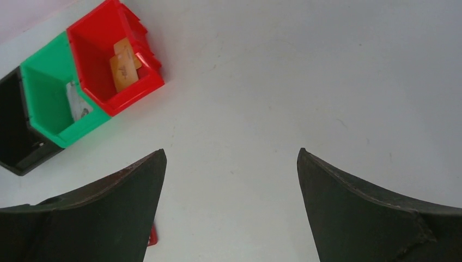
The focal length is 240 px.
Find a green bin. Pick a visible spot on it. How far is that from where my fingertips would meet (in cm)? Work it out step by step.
Where the fingertips would meet: pixel (230, 157), depth: about 14.9 cm
Green bin: pixel (48, 71), depth: about 47.9 cm
Ahead = object depth - fingertip depth = 47.9 - 14.9 = 33.0 cm
Right of the fingertips: about -37.8 cm
Down from the fingertips: about -14.0 cm
Straight-line distance = sqrt(ahead^2 + right^2 + down^2) = sqrt(33.0^2 + (-37.8)^2 + (-14.0)^2) = 52.1 cm
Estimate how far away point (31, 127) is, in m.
0.423
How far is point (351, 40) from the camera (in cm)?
35.3
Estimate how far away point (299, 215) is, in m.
0.328
